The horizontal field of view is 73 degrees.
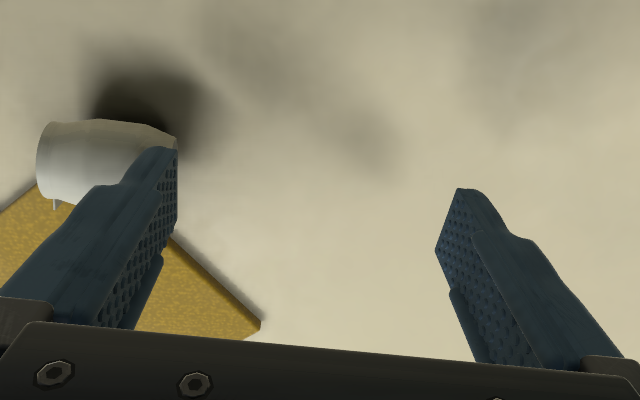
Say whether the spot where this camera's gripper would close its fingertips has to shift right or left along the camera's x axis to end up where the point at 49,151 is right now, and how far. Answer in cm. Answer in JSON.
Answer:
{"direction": "left", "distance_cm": 9.4}

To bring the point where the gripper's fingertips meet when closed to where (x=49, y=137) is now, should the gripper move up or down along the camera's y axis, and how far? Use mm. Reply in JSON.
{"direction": "up", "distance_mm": 24}

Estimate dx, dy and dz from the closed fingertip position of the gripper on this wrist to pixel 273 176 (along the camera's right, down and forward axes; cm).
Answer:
(-2.0, -1.2, 4.8)

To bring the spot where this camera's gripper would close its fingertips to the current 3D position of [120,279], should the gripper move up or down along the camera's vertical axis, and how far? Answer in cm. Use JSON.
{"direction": "down", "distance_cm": 1.8}

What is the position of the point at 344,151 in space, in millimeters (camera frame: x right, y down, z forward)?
(11, -22, 196)

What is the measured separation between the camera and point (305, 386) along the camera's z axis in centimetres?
6.0

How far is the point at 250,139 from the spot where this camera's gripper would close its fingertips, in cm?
5.6

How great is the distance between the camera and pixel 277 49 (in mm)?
173

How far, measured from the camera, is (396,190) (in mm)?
207

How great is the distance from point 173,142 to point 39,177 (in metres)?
0.047

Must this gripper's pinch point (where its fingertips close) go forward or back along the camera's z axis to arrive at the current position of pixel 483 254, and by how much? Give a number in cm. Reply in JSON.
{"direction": "back", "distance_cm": 3.3}

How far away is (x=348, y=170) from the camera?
201mm

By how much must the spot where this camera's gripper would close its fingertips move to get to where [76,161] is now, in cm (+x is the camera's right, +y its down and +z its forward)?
(-8.4, -1.5, 0.0)

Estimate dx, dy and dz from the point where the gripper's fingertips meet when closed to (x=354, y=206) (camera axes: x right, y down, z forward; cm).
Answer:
(1.8, 0.2, 5.7)

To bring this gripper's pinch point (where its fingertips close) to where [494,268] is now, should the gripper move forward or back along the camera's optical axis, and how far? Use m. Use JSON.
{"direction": "back", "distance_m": 0.039}

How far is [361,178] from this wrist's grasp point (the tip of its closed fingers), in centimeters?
5.5

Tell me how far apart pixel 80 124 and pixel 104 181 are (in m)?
0.024

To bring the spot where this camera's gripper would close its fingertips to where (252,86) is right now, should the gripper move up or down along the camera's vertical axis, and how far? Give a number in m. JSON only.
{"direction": "up", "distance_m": 0.048}

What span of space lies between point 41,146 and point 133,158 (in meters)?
0.031

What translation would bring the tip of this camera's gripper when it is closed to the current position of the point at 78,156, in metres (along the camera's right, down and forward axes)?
(-0.084, -0.017, 0.000)
